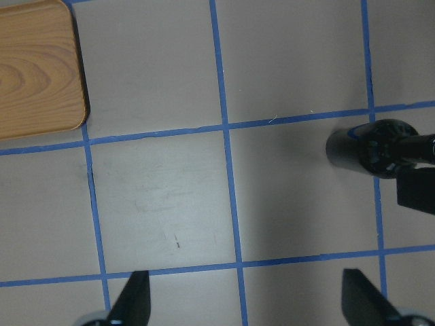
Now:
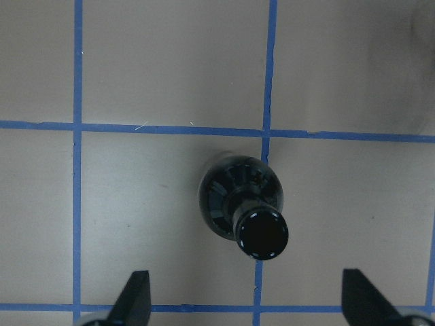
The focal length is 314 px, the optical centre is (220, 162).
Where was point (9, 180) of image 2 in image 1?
[181, 173]
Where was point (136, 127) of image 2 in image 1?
[269, 120]
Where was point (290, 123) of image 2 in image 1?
[390, 99]
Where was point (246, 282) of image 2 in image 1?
[370, 231]
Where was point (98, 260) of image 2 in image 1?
[252, 226]
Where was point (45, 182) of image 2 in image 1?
[206, 171]
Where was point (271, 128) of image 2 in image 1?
[375, 105]
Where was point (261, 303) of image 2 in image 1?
[384, 247]
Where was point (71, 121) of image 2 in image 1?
[220, 123]
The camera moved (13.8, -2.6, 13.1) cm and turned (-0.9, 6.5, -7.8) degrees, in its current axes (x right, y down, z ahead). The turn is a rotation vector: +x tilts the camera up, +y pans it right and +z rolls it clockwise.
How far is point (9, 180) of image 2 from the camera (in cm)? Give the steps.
In image 1: (181, 173)
Lens distortion: small
Without the rotation = (181, 173) rotated by (0.9, -6.5, 7.8) degrees = (143, 160)
Disparity in x = 143 - 9 = 134 px
Pixels from centre = 143 - 220 = -77 px
Depth = (focal length * move right - pixels from centre * move ahead) / disparity = (314 * 13.8 - (-77) * 13.1) / 134 = (4333.2 - (-1008.7)) / 134 = 5341.9 / 134 = 39.9 cm
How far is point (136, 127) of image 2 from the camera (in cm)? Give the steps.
In image 1: (269, 120)
Lens distortion: small
Without the rotation = (269, 120) rotated by (0.9, -6.5, 7.8) degrees = (239, 120)
Disparity in x = 239 - 136 = 103 px
Pixels from centre = 239 - 220 = 19 px
Depth = (focal length * move right - pixels from centre * move ahead) / disparity = (314 * 13.8 - 19 * 13.1) / 103 = (4333.2 - 248.9) / 103 = 4084.3 / 103 = 39.7 cm
